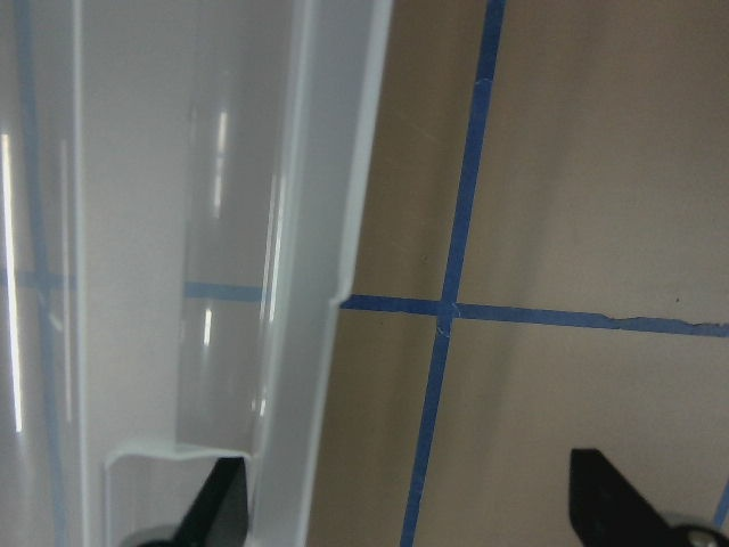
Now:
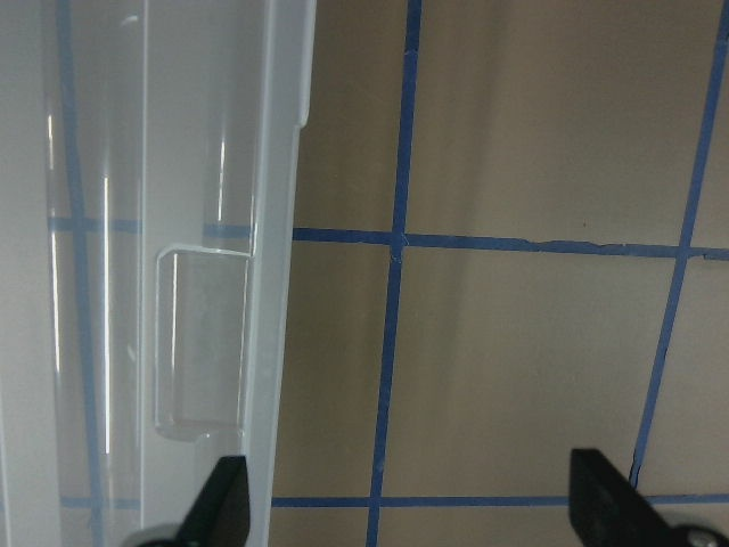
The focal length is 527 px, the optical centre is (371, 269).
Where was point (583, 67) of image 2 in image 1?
[700, 109]
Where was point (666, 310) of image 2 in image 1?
out of view
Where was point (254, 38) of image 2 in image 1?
[282, 55]
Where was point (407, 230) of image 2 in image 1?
[459, 300]
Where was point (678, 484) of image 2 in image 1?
out of view
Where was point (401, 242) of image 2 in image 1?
[451, 313]
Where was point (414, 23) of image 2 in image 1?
[490, 44]
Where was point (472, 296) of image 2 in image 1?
[531, 378]
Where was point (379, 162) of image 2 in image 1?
[432, 217]
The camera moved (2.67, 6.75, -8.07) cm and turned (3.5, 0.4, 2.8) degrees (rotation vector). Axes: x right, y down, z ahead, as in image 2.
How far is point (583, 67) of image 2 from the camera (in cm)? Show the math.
Match in image 1: (700, 109)
Lens distortion: small
With the camera's turn undone = (700, 109) rotated by (-3.5, -0.4, -2.8) degrees = (682, 129)
Disparity in x = 682 - 583 = 99 px
Pixels from centre = 682 - 371 = 311 px
Depth = (focal length * move right - pixels from centre * move ahead) / disparity = (527 * 2.67 - 311 * (-8.07)) / 99 = (1407.09 - (-2509.77)) / 99 = 3916.86 / 99 = 39.6 cm
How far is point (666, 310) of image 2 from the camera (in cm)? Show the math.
Match in image 1: out of view, so can't triangulate
Depth by eye ≈ 45.0 cm
